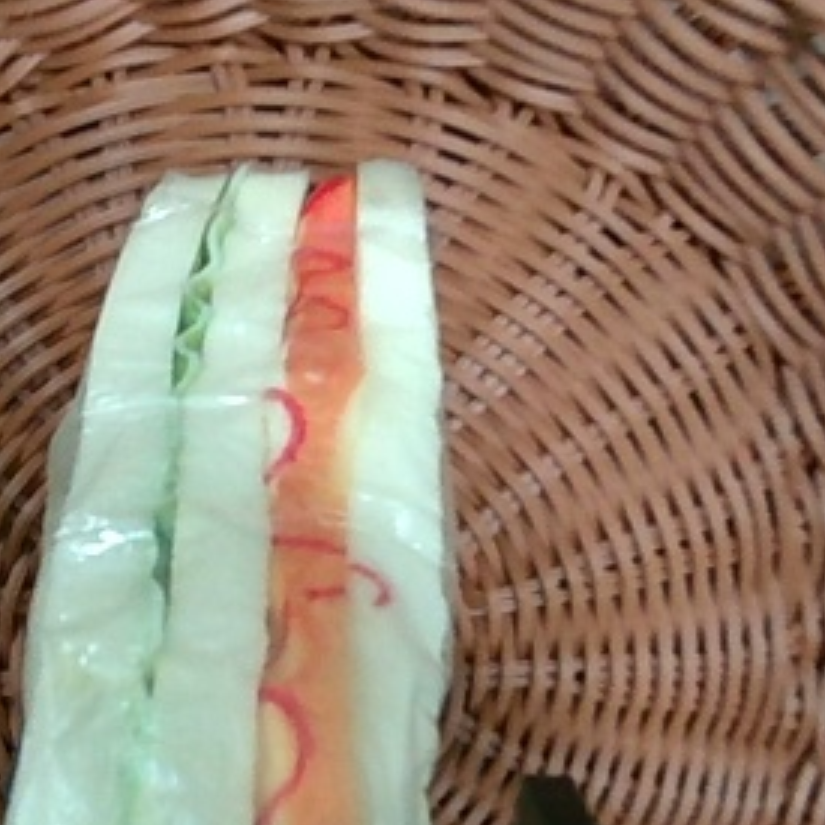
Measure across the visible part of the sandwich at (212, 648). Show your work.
Actual size ≈ 5.1 cm
Edge pixels: (28, 648), (451, 648)
Size in pixels = 451 - 28 = 423 px
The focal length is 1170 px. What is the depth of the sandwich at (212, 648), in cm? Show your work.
Distance = focal length * actual size / size in pixels = 1170 * 5.1 / 423 = 14.1 cm
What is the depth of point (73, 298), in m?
0.213
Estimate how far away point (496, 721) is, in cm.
22.2
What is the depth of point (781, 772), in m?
0.223
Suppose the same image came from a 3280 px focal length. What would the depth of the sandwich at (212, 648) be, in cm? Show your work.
Distance = focal length * actual size / size in pixels = 3280 * 5.1 / 423 = 39.5 cm
